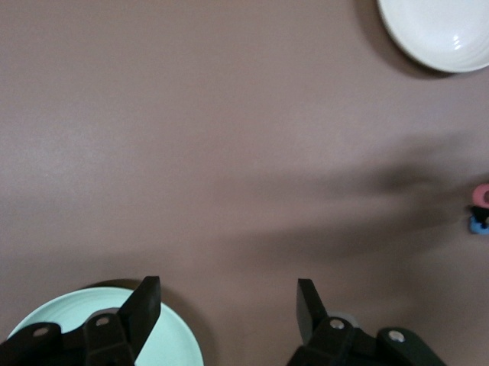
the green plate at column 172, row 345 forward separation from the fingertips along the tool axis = 5.7 in
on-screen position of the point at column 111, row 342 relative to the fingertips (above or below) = below
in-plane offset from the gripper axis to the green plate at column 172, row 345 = 2.8 in to the left; 4.9 in down
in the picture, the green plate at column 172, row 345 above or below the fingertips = below
